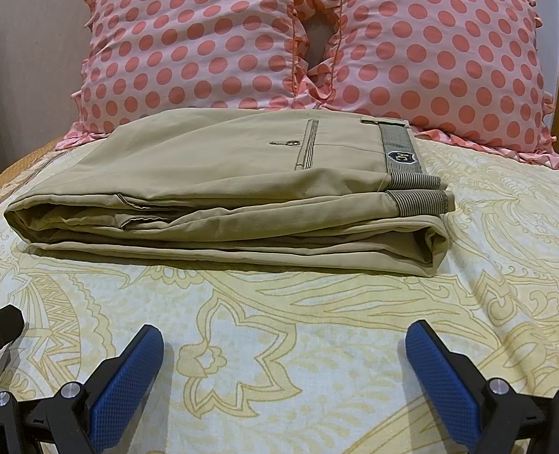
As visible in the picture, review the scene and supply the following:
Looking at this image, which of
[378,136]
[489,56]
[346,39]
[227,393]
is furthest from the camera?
[346,39]

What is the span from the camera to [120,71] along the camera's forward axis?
395 mm

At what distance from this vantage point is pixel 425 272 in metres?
0.143

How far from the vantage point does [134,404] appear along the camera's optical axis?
74 mm

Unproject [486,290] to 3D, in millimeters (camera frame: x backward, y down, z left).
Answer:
(-125, 32, -111)

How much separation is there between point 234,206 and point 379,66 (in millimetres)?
343

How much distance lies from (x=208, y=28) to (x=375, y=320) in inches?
18.26

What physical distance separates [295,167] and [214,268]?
87 millimetres

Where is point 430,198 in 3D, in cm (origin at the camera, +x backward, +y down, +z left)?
(-14.9, -1.7, -8.5)

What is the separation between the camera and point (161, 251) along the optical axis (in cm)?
15.7

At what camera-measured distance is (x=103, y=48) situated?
15.36 inches

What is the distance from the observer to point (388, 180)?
6.27 inches

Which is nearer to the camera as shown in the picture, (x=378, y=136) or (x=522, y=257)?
(x=522, y=257)

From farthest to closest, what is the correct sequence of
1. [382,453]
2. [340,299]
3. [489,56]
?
1. [489,56]
2. [340,299]
3. [382,453]

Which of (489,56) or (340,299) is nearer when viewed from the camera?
(340,299)

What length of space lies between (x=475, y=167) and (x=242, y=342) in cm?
30.6

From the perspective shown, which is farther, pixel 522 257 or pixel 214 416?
pixel 522 257

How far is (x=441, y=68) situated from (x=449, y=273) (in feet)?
1.107

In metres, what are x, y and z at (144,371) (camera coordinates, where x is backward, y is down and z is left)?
(-0.088, 0.051, 0.049)

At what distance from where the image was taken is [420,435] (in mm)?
76

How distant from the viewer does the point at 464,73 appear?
31.4cm

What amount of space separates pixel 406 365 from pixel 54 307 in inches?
7.41

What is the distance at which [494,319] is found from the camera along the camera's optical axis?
4.36 inches
